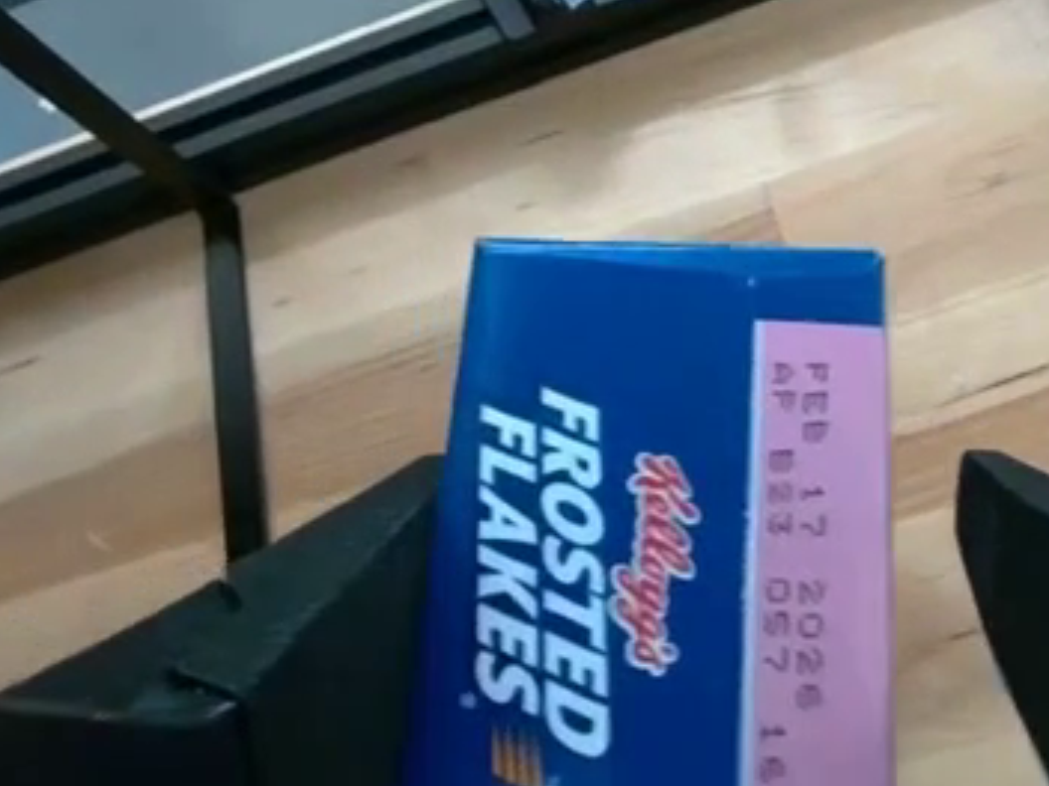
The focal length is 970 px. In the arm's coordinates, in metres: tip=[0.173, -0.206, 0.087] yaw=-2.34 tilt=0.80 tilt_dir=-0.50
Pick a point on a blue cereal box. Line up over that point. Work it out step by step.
Blue cereal box: pixel (654, 686)
Where the gripper would land: (723, 488)
Offset right in the image ~ -0.002 m
Offset up in the image ~ -0.022 m
Image right, in the arm's axes = (cos(yaw), sin(yaw)) = (cos(-2.34), sin(-2.34)) = (-0.696, -0.718)
Image up, in the arm's axes = (-sin(yaw), cos(yaw)) = (0.718, -0.696)
Move = offset right * image right + offset up * image up = -0.002 * (-0.696, -0.718) + (-0.022) * (0.718, -0.696) = (-0.014, 0.017) m
Target = tip + move = (0.173, -0.206) + (-0.014, 0.017) = (0.159, -0.189) m
Length of the move = sqrt((-0.014)**2 + 0.017**2) = 0.022 m
Lined up already (within 0.02 m)? 0.022 >= 0.02, so no
